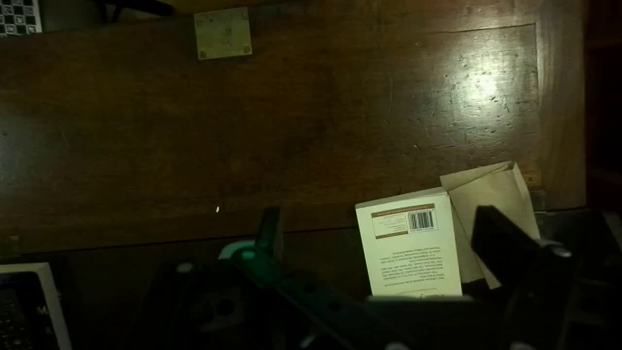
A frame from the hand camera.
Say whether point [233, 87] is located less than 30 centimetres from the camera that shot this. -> Nope.
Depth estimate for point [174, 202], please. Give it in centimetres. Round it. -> ~53 centimetres.
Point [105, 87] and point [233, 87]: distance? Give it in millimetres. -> ~181 millimetres.
